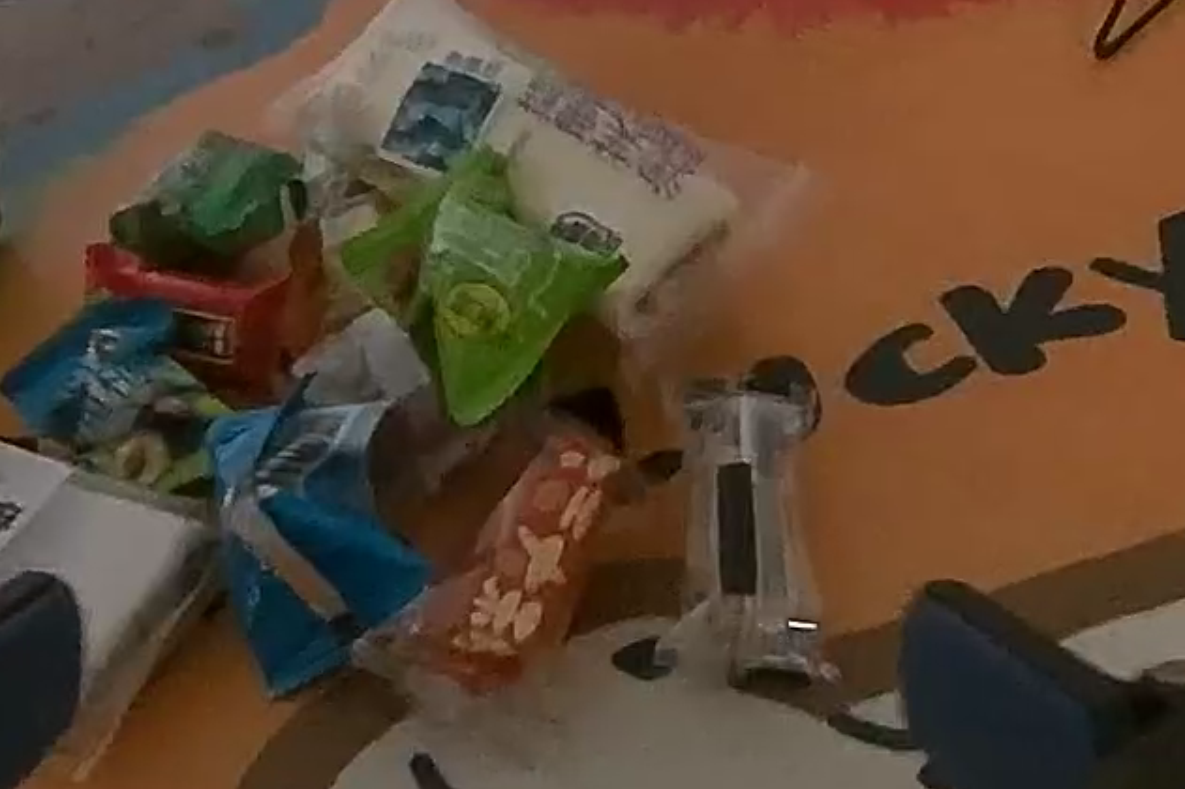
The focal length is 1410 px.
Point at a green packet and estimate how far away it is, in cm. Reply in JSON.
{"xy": [500, 282], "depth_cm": 27.8}
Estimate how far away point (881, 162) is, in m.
0.362
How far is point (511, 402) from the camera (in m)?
0.278
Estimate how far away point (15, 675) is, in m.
0.117
